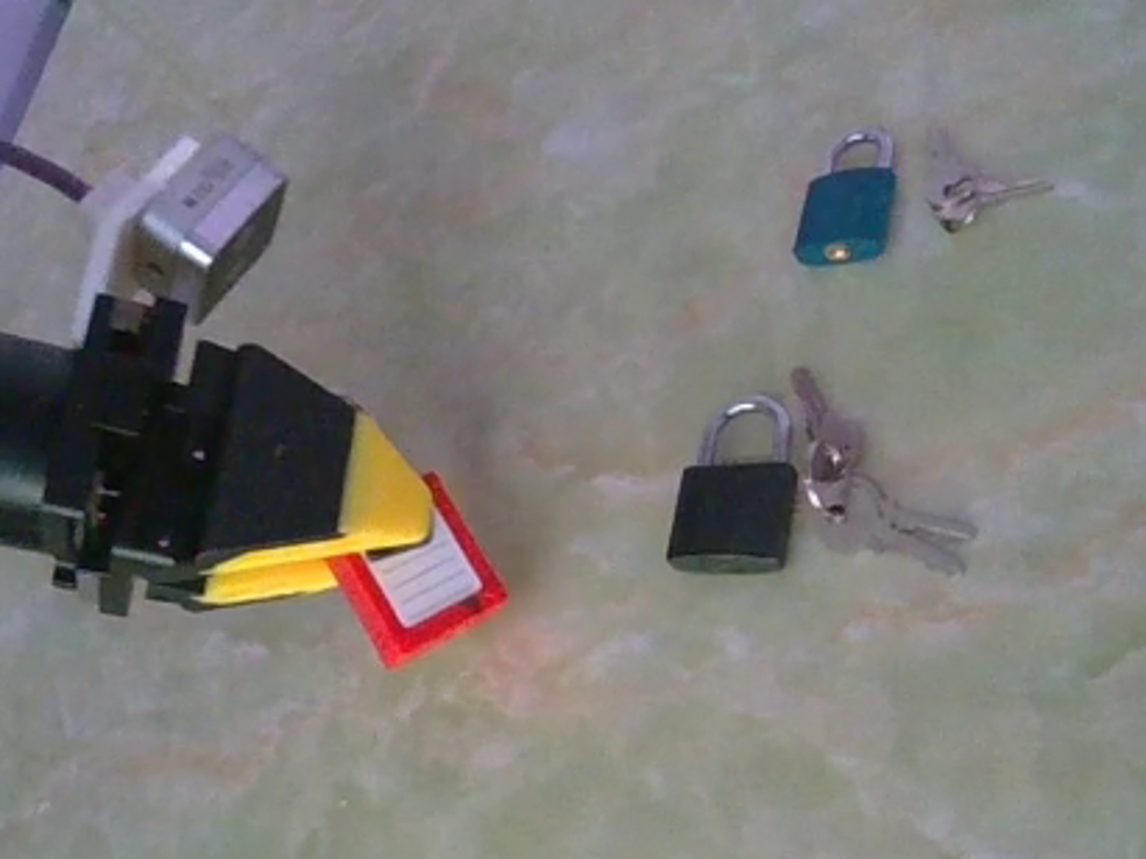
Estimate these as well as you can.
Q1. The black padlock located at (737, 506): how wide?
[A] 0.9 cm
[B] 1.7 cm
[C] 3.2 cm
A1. [C] 3.2 cm

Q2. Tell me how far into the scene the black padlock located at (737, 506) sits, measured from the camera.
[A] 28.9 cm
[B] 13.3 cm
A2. [A] 28.9 cm

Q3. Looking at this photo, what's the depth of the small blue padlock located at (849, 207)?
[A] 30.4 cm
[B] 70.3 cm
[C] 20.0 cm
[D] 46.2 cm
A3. [A] 30.4 cm

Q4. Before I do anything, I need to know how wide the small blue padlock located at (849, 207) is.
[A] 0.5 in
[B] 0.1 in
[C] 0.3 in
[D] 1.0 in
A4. [D] 1.0 in

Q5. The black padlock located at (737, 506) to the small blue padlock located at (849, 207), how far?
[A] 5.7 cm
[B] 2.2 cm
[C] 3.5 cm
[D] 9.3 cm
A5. [D] 9.3 cm

